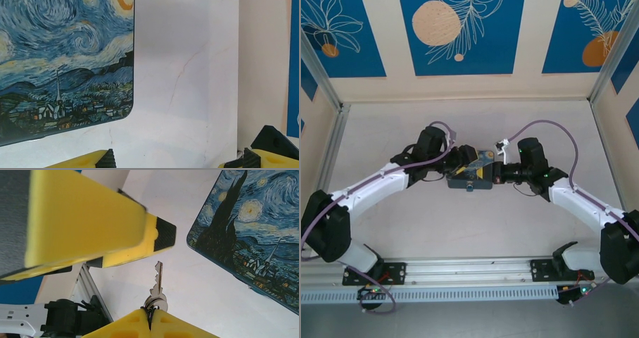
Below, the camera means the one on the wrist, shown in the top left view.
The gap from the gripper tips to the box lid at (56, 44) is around 12.0cm.
